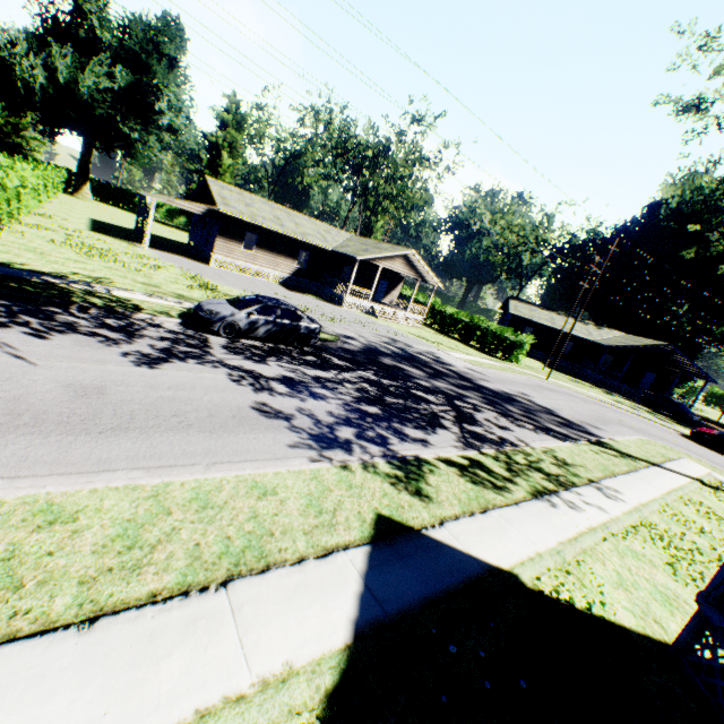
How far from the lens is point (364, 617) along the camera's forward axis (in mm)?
4477

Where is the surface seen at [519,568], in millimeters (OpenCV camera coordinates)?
(2748, 3596, 6305)

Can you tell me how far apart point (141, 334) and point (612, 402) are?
114ft

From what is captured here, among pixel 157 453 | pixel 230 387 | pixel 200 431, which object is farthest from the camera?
pixel 230 387

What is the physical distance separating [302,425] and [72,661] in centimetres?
589

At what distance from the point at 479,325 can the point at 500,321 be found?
19019 mm

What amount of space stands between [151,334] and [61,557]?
8552mm

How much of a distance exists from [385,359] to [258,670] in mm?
15397

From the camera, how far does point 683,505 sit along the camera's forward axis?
41.0 feet

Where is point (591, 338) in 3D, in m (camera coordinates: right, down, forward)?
(27.82, -2.82, 43.97)

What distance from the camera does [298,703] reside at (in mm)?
3465

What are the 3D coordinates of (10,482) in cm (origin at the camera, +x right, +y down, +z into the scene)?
(-462, 158, 476)

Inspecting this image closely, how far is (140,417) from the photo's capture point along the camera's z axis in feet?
23.0

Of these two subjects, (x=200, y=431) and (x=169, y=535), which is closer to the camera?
(x=169, y=535)

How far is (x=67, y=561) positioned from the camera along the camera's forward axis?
3934 mm

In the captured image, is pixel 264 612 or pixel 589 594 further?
pixel 589 594

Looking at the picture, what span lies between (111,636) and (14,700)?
2.28 ft

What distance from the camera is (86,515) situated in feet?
14.9

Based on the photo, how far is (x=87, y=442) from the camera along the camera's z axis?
5902mm

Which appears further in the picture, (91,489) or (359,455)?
(359,455)

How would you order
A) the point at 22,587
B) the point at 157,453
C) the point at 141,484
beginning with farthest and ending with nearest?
the point at 157,453 > the point at 141,484 > the point at 22,587

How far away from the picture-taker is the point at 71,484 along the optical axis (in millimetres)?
4895

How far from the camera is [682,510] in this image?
1195 cm
